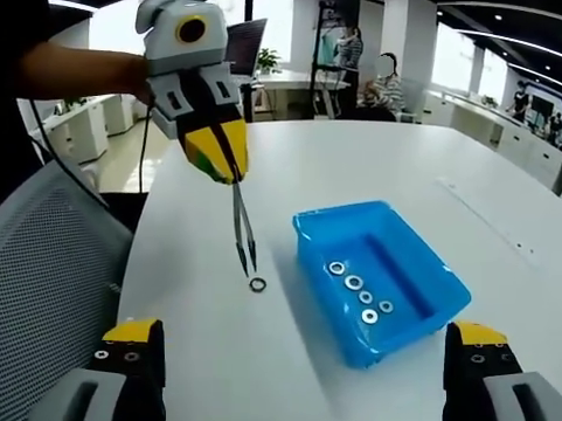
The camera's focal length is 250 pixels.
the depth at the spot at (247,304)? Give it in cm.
About 23 cm.
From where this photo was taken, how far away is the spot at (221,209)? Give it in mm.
About 363 mm.
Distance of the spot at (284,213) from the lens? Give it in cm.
About 36 cm.
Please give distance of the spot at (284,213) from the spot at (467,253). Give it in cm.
About 28 cm.
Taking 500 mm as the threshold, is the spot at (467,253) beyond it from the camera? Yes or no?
No.
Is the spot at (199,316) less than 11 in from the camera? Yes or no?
Yes.
